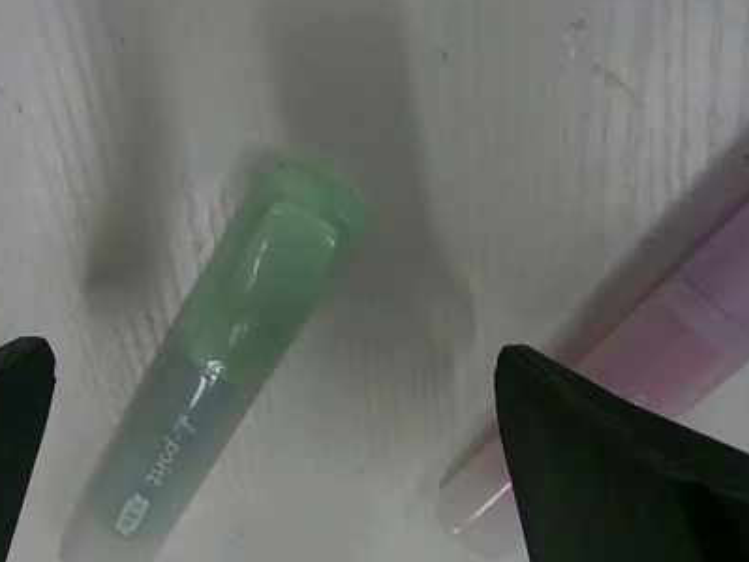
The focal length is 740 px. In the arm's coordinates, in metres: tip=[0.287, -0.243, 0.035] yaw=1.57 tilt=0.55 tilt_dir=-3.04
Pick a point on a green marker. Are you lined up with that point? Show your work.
Green marker: at (297, 224)
Spot straight below the gripper: (269, 354)
Gap right in the image ≈ 0.005 m
Gap up in the image ≈ 0.029 m
Image right, in the arm's axes = (cos(yaw), sin(yaw)) = (cos(1.57), sin(1.57)) = (0.001, 1.000)
Image up, in the arm's axes = (-sin(yaw), cos(yaw)) = (-1.000, 0.001)
Move = gap right × image right + gap up × image up = 0.005 × (0.001, 1.000) + 0.029 × (-1.000, 0.001) = (-0.029, 0.005) m
Goal = tip + move = (0.287, -0.243) + (-0.029, 0.005) = (0.258, -0.238) m
Length of the move = √((-0.029)² + 0.005²) = 0.029 m
Lined up (within 0.02 m)? 0.029 ≥ 0.02, so no
